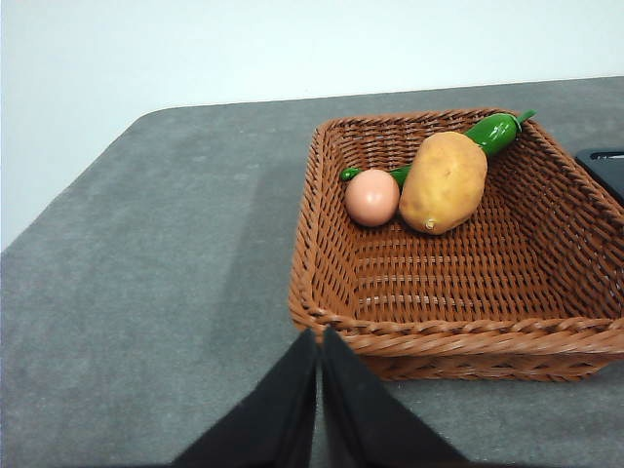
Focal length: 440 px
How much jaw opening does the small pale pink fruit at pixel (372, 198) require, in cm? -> 4.1 centimeters
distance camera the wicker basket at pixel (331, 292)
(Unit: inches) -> 10.3 inches
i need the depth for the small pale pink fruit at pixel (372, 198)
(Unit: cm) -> 33.5 centimeters
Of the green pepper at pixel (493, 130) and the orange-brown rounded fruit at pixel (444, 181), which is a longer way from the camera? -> the green pepper
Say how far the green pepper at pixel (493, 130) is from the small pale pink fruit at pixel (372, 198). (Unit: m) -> 0.132 meters
